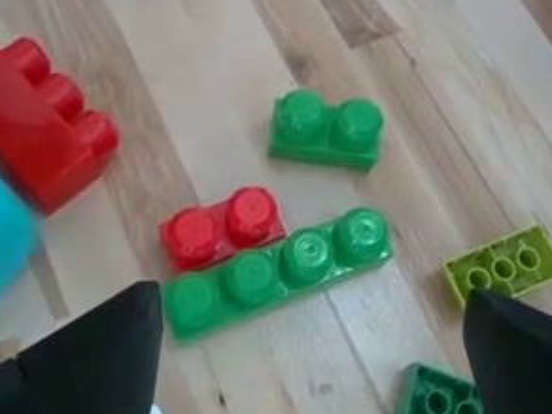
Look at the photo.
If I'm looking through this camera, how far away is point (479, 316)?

102mm

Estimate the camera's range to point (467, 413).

314mm

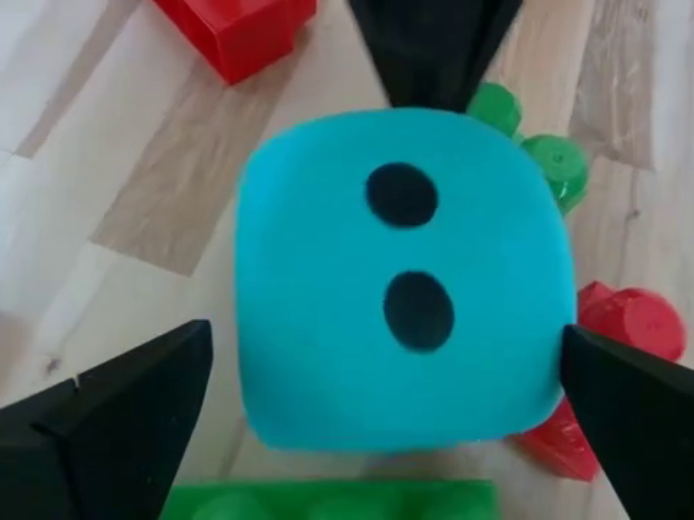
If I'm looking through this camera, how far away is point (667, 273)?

173mm

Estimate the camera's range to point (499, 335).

99mm

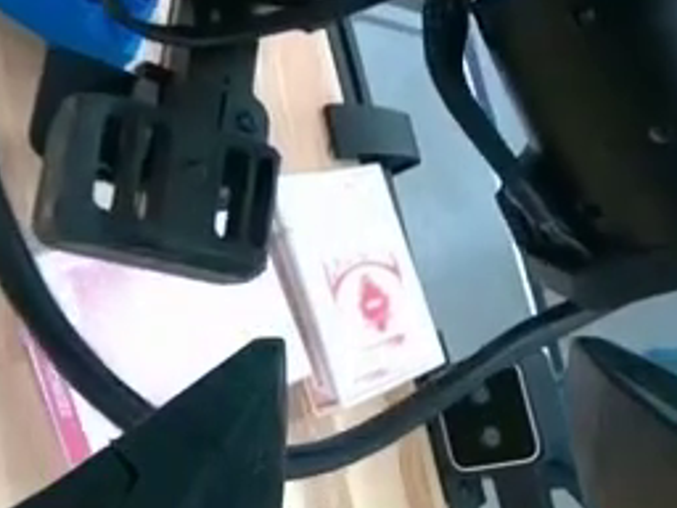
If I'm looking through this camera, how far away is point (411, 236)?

412mm

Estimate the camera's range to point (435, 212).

435mm

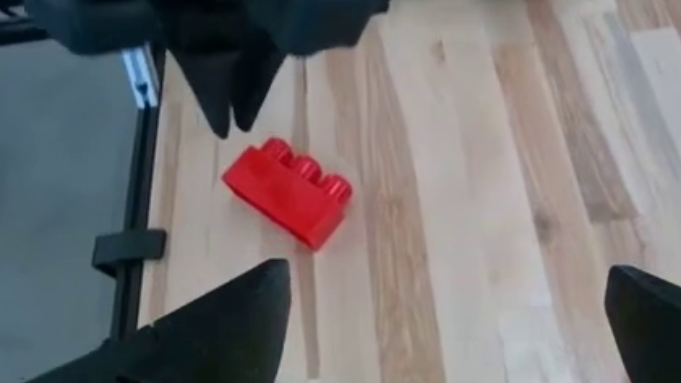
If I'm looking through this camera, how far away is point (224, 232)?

451mm

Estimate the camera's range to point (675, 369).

77mm

